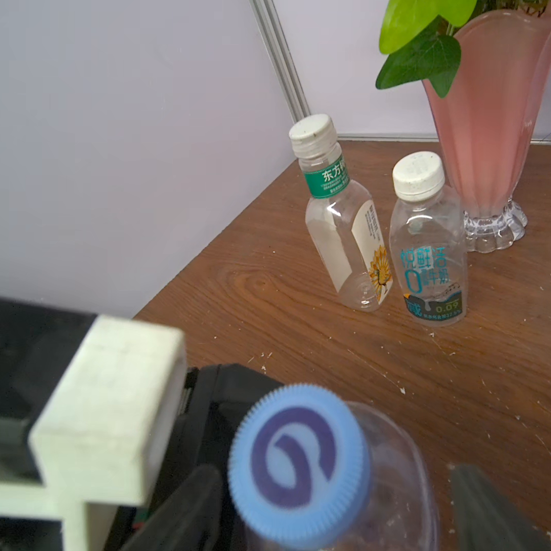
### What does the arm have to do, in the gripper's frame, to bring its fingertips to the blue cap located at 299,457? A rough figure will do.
Left by 0 inches, up by 1 inch, back by 0 inches.

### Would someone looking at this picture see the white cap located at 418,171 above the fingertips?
Yes.

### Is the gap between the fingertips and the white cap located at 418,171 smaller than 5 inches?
No.

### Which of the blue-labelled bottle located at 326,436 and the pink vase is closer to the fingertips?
The blue-labelled bottle.

